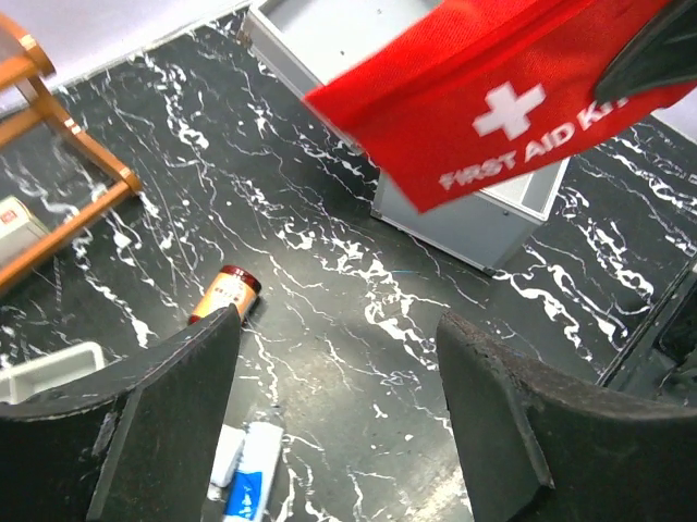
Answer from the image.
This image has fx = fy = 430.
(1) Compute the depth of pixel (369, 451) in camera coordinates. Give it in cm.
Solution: Its depth is about 38.5 cm.
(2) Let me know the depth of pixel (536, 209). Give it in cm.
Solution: Around 39.9 cm.
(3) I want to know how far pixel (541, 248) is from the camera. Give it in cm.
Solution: Roughly 49.8 cm.
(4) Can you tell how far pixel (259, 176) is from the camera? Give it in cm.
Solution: 51.2 cm.
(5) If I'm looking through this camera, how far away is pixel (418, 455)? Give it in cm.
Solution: 38.6 cm from the camera.
